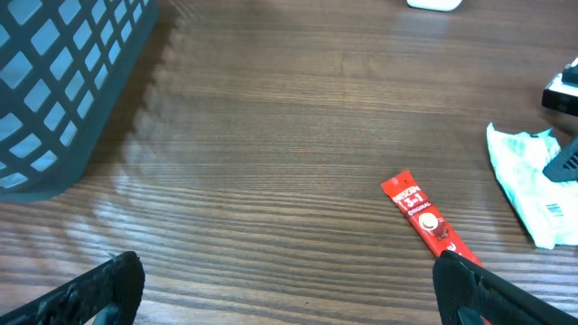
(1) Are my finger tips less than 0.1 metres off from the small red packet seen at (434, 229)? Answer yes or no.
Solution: no
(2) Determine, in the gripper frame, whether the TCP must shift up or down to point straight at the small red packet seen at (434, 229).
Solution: down
